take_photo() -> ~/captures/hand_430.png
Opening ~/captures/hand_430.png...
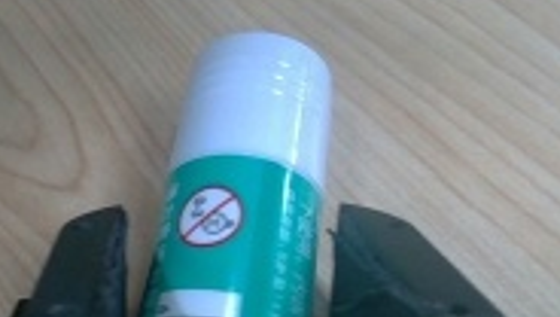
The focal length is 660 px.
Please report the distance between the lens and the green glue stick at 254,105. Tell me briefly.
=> Depth: 95 millimeters.
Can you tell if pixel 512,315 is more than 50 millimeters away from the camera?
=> Yes.
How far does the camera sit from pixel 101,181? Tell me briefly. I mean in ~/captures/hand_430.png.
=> About 122 millimeters from the camera.
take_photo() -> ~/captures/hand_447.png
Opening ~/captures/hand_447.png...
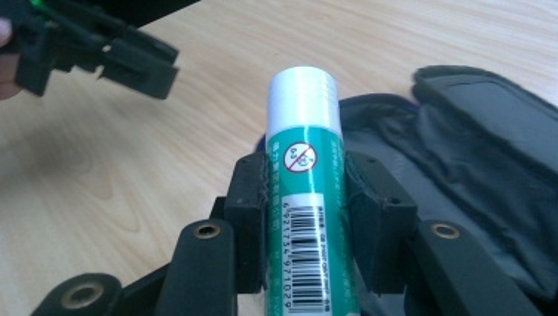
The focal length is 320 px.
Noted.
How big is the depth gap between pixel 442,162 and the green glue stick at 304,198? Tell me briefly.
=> Estimated 128 millimeters.
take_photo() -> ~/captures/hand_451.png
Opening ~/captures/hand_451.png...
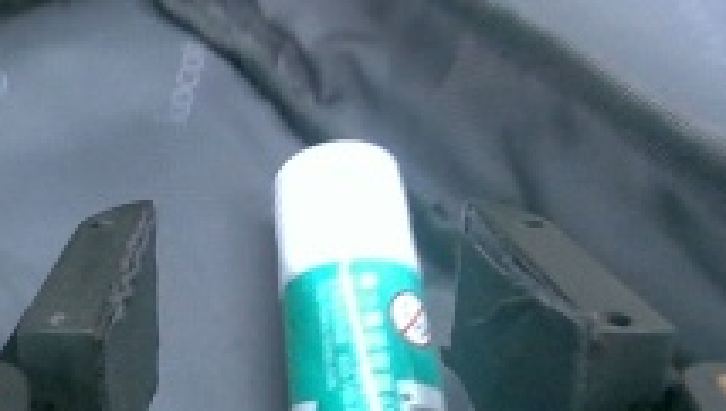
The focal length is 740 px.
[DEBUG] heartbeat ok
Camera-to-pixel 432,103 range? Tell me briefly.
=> Pixel 432,103 sits about 164 millimeters away.
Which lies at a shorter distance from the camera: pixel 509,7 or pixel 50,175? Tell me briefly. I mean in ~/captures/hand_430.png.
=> It looks like pixel 50,175 is nearer.
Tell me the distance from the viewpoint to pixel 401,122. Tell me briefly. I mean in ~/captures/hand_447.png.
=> Estimated at 236 millimeters.
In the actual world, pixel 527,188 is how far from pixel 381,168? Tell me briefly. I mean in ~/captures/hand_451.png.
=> Just about 31 millimeters.
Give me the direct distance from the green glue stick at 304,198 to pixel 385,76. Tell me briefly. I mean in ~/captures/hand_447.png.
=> Approximately 250 millimeters.
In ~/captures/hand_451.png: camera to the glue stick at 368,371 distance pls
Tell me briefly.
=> 116 millimeters.
